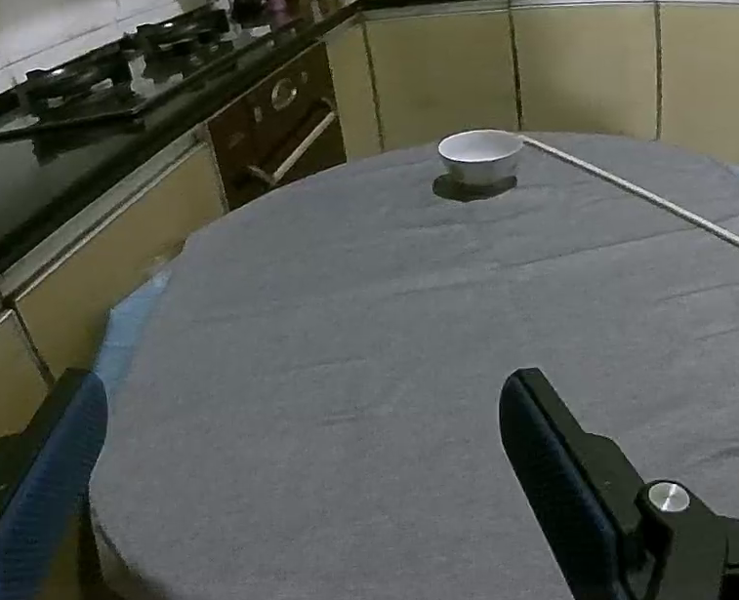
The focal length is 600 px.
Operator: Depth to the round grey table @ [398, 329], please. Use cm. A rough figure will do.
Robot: The camera sees the round grey table @ [398, 329] at a depth of 58 centimeters.
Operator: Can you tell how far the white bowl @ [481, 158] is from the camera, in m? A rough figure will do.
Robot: The camera sees the white bowl @ [481, 158] at a depth of 0.76 meters.
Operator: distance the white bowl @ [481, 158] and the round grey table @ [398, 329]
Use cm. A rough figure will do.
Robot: Taking depth into account, the white bowl @ [481, 158] and the round grey table @ [398, 329] are 30 centimeters apart.
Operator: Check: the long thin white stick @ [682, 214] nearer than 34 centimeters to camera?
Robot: no
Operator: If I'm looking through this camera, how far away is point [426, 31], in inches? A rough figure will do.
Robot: From where the picture was taken, point [426, 31] is about 62 inches away.
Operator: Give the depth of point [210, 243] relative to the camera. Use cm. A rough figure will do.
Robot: From the lens, point [210, 243] is about 78 centimeters away.
